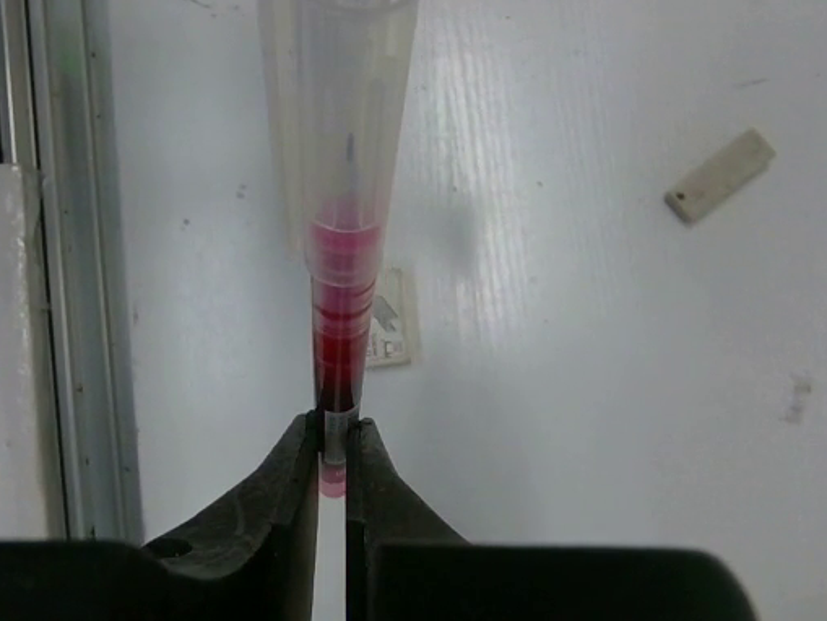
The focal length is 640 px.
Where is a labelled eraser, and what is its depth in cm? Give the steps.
Pixel: (748, 155)
Endpoints: (674, 212), (765, 142)
Apparent size = √((765 - 674)² + (212 - 142)²) = 115 px
Actual size ≈ 5.8 cm
Depth = focal length · actual size / apparent size = 640 · 5.8 / 115 = 32.3 cm
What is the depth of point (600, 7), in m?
0.362
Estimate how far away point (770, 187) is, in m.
0.343
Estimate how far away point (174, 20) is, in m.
0.410
